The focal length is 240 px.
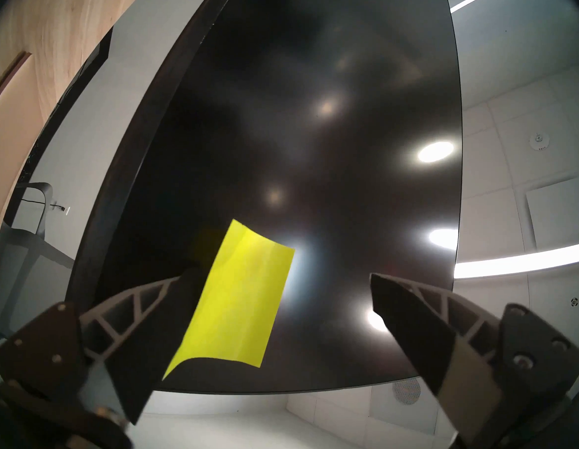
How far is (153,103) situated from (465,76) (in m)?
2.525

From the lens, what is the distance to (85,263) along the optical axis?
0.104 metres

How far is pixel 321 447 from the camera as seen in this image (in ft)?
5.540

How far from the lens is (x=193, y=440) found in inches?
59.72

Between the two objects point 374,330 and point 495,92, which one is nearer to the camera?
point 374,330

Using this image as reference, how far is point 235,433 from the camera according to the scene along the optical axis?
1.784 m

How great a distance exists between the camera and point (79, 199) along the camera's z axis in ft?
5.739

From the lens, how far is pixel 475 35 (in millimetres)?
1346

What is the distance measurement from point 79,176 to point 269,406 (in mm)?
2904

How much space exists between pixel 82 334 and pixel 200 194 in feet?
0.300

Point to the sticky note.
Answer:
[240, 297]

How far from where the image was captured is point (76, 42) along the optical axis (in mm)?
320

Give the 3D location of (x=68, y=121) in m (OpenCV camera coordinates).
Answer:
(-1.958, -0.884, 1.727)

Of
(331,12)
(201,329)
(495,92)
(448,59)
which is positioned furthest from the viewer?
(495,92)

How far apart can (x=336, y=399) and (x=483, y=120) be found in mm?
2888

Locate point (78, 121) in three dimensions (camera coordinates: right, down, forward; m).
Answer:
(-1.879, -0.893, 1.783)

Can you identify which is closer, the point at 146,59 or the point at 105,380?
the point at 105,380

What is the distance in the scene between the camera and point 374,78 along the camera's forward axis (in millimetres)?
218
